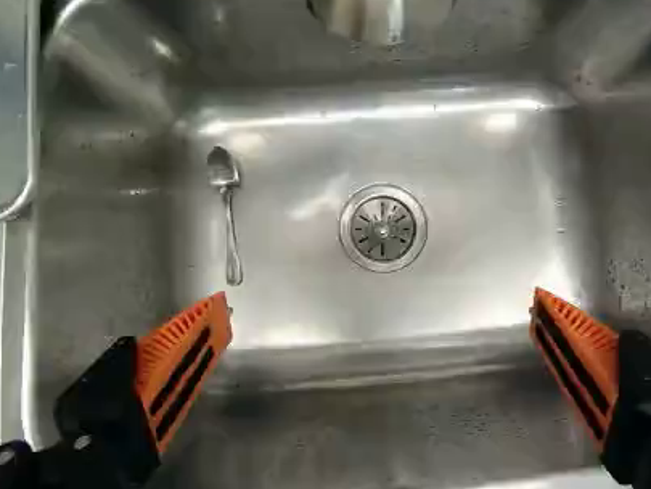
(1) Estimate the depth separation of pixel (425, 333) relative to pixel (251, 18).
[A] 12.6 centimeters [B] 18.3 centimeters
Solution: A
(2) Depth-wise, pixel (45, 256) or pixel (605, 187): which comes first?
[A] pixel (605, 187) [B] pixel (45, 256)
Solution: B
(3) Check whether the distance from the camera to pixel (497, 351) is below 30 centimeters.
[A] Yes [B] No
Solution: B
(4) How far is pixel (497, 351) from pixel (251, 189)?
[A] 122.8 centimeters [B] 67.2 centimeters [C] 36.8 centimeters [D] 20.1 centimeters
Solution: C
